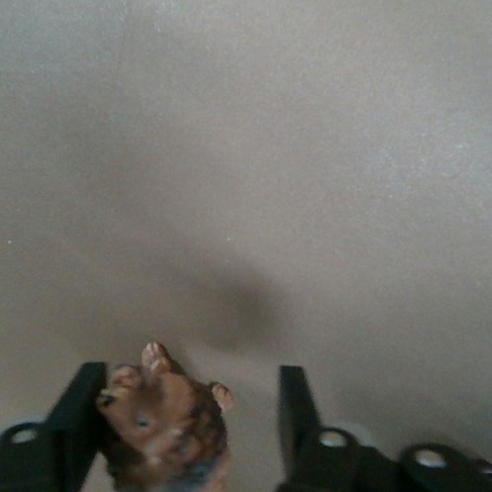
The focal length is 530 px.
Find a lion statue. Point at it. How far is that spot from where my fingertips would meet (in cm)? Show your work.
Where the fingertips would meet: pixel (193, 417), depth ≈ 16.4 cm
Lion statue: pixel (164, 430), depth ≈ 13.8 cm
Forward = object depth - fingertip depth = 13.8 - 16.4 = -2.6 cm
Right of the fingertips ≈ -0.6 cm
Down from the fingertips ≈ -0.6 cm
Total distance = √(forward² + right² + down²) = √((-2.6)² + (-0.6)² + (-0.6)²) = 2.7 cm
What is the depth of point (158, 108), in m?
0.183
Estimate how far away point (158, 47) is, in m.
0.180
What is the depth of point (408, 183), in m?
0.181
